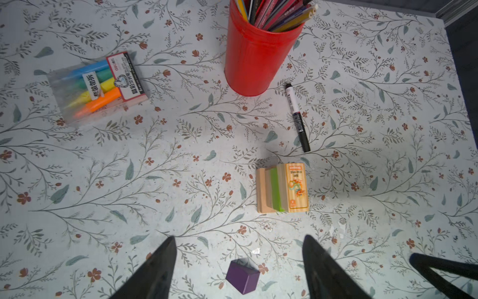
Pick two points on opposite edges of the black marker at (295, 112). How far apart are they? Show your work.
True span ≈ 14.6 cm
Opposite edges: (287, 83), (306, 152)
Span in pixels = sqrt((306 - 287)^2 + (152 - 83)^2) = 72 px
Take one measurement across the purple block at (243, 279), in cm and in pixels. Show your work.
True span ≈ 5.4 cm
Opposite edges: (227, 273), (256, 284)
Span in pixels = sqrt((256 - 227)^2 + (284 - 273)^2) = 31 px
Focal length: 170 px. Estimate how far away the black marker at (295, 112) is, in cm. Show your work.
Depth = focal length * true span / span in pixels = 170 * 14.6 / 72 = 34.5 cm
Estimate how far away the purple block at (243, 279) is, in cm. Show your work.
Depth = focal length * true span / span in pixels = 170 * 5.4 / 31 = 29.6 cm
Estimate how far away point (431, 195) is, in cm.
38.9
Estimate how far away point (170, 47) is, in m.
0.358
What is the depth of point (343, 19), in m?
0.445
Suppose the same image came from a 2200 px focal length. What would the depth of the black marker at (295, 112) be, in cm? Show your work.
Depth = focal length * true span / span in pixels = 2200 * 14.6 / 72 = 446.1 cm
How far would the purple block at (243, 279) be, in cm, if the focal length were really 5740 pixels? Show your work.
Depth = focal length * true span / span in pixels = 5740 * 5.4 / 31 = 999.9 cm
